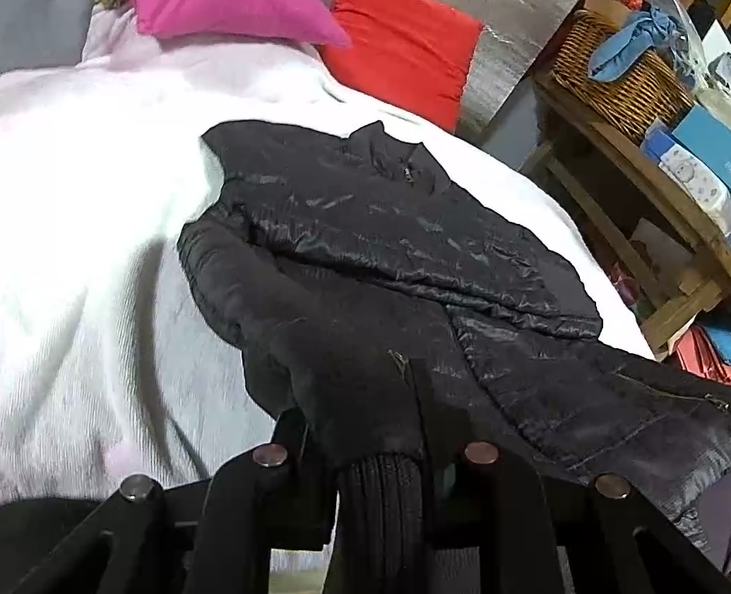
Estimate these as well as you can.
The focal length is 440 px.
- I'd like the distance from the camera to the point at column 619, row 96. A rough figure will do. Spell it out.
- Eighty-one centimetres.
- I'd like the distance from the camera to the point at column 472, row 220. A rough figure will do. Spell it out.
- Fifty-seven centimetres.
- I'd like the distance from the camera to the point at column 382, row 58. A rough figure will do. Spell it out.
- Ninety centimetres.
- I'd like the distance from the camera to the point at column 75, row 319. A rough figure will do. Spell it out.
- Twenty-four centimetres.
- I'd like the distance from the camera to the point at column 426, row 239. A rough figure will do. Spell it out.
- Forty-four centimetres.
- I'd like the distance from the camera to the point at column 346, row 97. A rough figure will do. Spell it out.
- Seventy-seven centimetres.
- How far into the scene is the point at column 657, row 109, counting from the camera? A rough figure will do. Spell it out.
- Seventy-eight centimetres.
